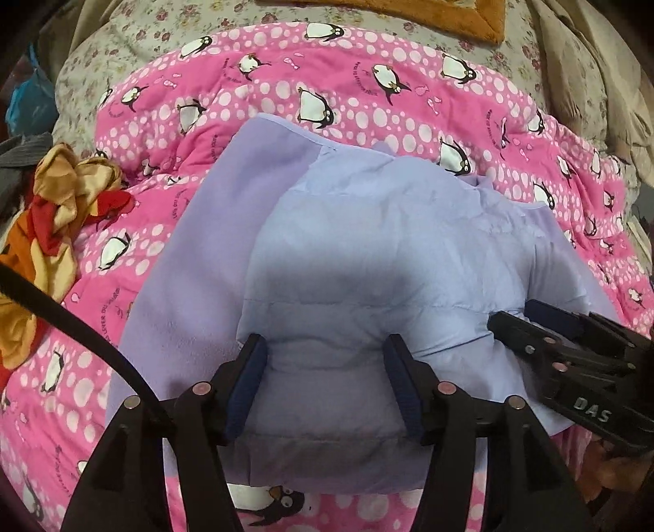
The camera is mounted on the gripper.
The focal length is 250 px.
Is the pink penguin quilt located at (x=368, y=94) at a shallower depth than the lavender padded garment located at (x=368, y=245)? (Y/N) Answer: N
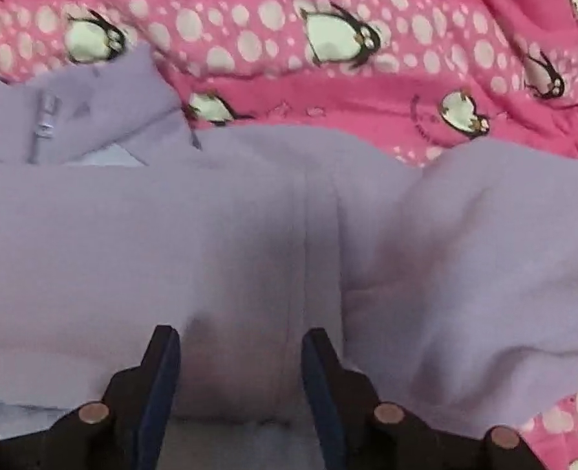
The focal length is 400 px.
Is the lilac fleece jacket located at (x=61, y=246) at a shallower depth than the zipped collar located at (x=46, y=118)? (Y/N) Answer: Y
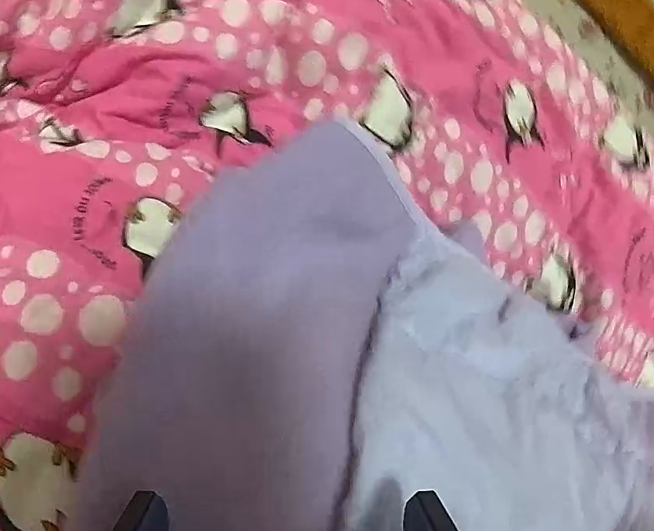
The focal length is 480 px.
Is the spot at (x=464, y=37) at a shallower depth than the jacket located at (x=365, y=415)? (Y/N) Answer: N
